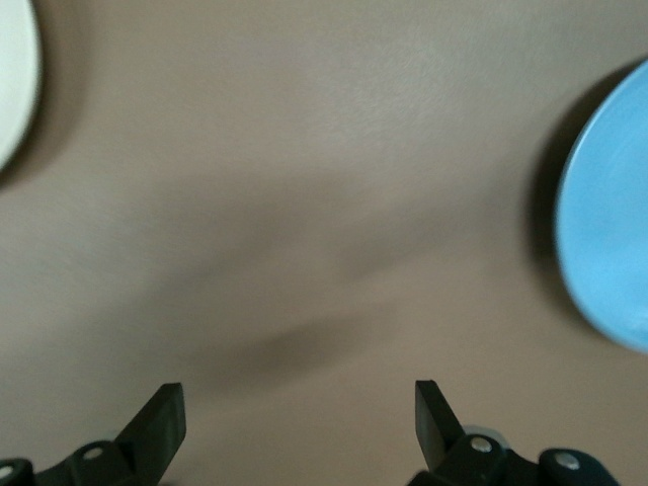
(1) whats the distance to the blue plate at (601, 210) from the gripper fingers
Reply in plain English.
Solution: From the fingertips, the distance to the blue plate at (601, 210) comes to 0.222 metres.
